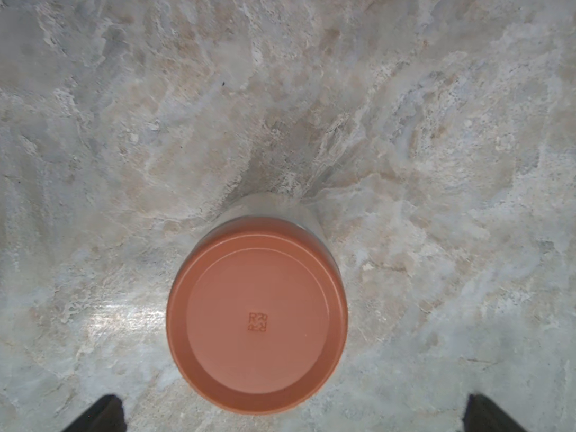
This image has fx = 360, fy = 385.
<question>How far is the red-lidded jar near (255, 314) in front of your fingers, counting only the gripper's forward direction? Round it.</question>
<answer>5 centimeters.</answer>
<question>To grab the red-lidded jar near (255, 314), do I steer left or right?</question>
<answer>Left.</answer>
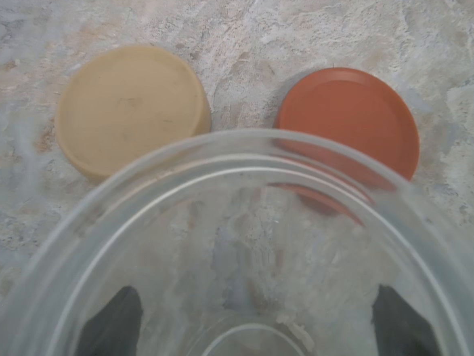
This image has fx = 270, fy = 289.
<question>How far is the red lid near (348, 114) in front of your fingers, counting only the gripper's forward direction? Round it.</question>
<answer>9 centimeters.</answer>
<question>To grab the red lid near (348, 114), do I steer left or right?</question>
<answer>Right.</answer>
